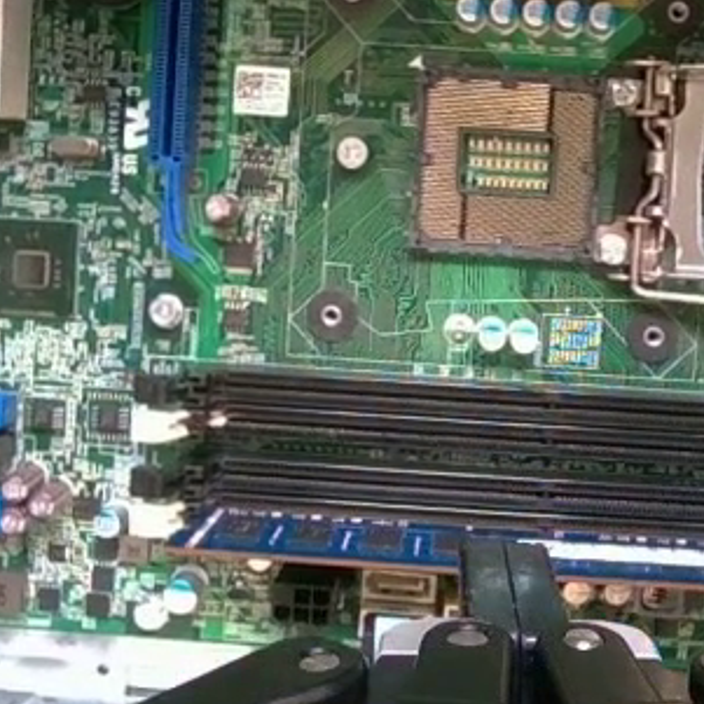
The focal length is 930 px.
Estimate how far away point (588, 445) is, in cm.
21.3
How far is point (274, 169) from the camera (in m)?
0.216
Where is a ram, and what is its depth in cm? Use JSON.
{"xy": [410, 541], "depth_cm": 20.0}
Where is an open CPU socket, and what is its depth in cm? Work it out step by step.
Pixel: (508, 160)
Endpoints: (422, 161), (597, 170)
Size in the image = sqrt((597 - 422)^2 + (170 - 161)^2) = 175 px
Physical size ≈ 4.0 cm
Depth = focal length * physical size / size in the image = 930 * 4.0 / 175 = 21.3 cm
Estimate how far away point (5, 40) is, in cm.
20.3
